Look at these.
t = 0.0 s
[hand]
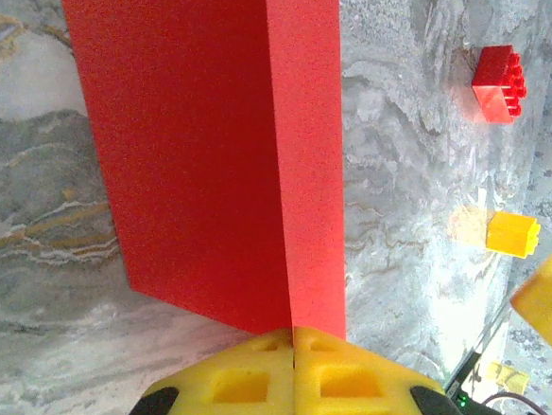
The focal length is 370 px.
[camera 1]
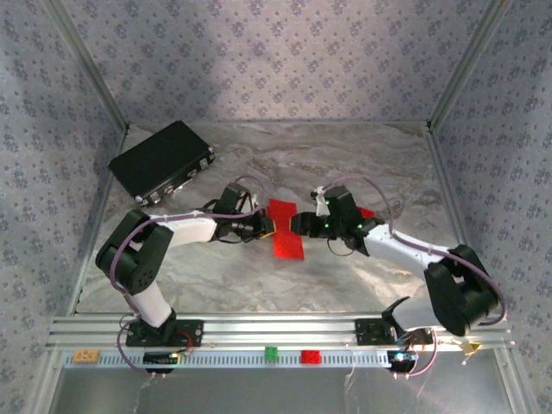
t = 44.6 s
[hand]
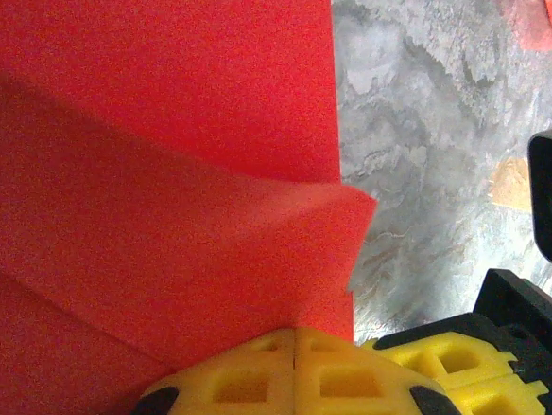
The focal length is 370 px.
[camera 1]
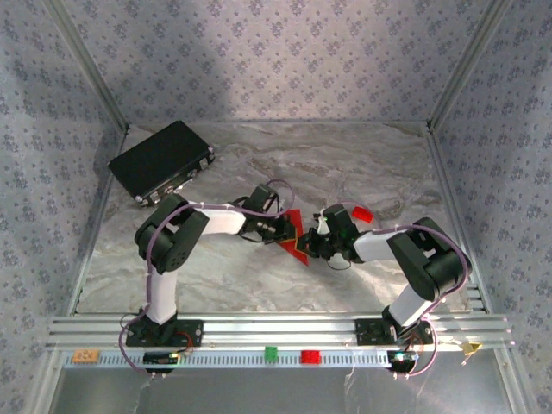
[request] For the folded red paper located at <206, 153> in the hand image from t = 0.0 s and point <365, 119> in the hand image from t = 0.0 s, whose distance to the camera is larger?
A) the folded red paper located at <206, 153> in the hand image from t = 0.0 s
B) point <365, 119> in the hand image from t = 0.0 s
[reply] B
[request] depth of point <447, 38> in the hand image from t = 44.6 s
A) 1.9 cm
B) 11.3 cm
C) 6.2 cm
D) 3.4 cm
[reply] B
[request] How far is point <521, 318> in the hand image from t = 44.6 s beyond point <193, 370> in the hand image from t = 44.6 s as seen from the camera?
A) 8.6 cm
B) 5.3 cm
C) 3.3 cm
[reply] B
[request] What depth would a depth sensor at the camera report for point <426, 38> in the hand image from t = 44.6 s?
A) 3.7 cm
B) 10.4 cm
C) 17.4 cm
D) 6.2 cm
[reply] B
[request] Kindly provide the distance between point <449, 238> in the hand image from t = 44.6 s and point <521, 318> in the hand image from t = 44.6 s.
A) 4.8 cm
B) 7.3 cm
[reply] A
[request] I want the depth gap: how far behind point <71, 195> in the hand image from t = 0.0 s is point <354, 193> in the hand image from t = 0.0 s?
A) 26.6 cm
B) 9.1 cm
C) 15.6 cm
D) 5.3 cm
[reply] B
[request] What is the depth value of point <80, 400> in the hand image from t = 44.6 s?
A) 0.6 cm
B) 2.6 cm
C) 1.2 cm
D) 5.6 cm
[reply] D
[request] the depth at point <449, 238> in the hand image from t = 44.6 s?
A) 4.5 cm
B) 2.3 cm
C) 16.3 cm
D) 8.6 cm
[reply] C
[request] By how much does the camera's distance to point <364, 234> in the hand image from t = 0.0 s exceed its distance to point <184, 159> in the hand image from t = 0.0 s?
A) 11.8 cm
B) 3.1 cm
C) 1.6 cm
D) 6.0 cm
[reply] A
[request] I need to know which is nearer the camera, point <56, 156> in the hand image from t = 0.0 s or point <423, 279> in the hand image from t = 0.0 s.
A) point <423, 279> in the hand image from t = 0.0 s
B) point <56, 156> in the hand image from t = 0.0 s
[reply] B
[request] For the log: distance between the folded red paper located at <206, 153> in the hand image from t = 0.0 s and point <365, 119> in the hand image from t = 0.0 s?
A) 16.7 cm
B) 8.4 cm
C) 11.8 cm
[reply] C
